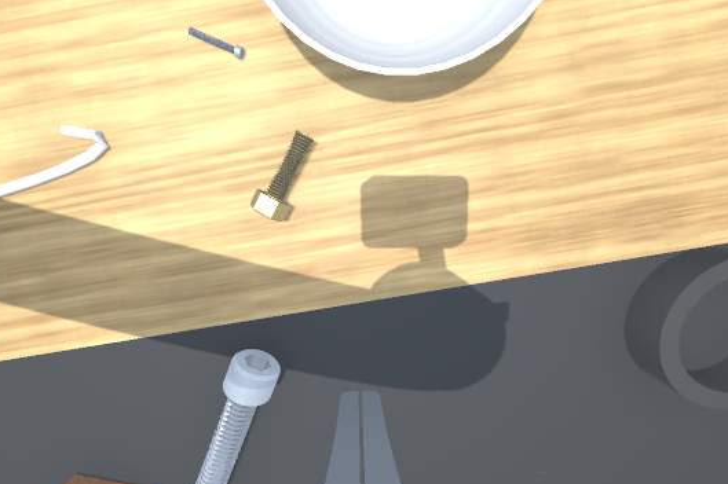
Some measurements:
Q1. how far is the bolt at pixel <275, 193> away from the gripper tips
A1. approximately 12.8 cm

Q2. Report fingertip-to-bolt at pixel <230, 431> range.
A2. approximately 15.4 cm

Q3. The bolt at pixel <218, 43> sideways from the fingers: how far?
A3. left: 7.8 cm

